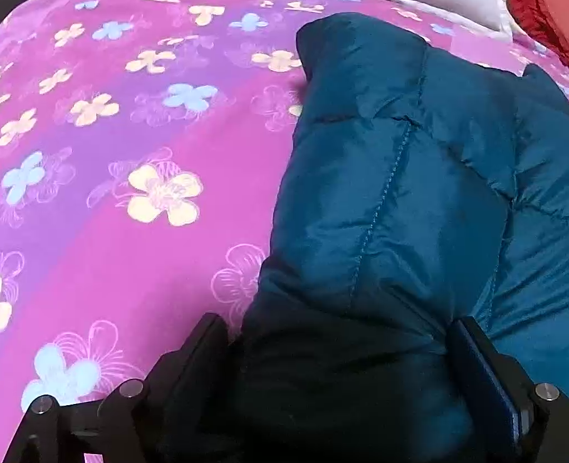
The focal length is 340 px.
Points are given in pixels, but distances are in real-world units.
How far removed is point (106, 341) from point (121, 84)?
19.6 cm

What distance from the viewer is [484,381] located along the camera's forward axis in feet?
0.237

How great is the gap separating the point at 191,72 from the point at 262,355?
21.9 cm

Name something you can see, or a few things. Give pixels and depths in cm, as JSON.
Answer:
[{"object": "pink flowered sheet", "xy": [63, 163], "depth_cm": 17.6}]

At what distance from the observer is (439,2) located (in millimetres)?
418

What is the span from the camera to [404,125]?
11.7cm

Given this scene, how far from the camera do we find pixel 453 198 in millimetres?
112

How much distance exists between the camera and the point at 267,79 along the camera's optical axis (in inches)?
9.16

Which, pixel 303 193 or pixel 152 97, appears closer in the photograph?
pixel 303 193

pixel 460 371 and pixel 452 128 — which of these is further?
pixel 452 128

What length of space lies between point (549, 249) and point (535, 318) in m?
0.029

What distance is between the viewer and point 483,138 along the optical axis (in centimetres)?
11.8

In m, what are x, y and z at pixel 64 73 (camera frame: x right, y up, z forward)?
(-0.208, 0.142, 0.243)

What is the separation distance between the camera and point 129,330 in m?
0.123

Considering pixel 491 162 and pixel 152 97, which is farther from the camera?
pixel 152 97

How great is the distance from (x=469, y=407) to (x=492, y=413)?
1.6 centimetres

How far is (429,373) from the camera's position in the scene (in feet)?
0.299

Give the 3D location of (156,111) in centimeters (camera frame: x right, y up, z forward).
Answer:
(-8.6, 7.7, 20.5)
